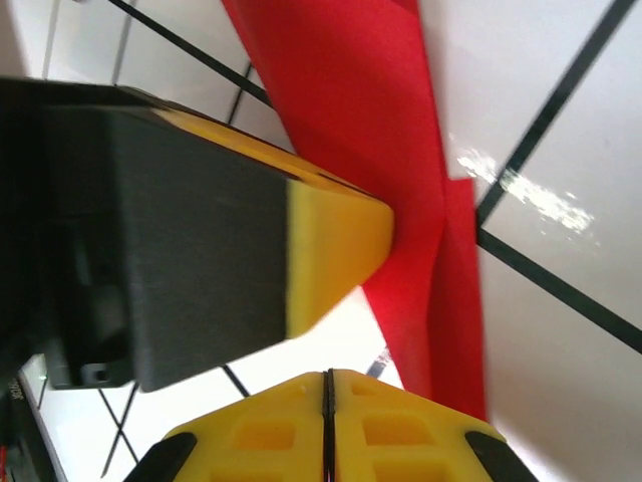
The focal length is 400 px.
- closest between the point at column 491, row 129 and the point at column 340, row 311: point at column 491, row 129
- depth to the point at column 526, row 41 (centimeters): 8.9
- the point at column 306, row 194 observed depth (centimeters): 7.8
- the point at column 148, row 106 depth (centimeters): 8.9
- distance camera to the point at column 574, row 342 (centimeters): 8.6
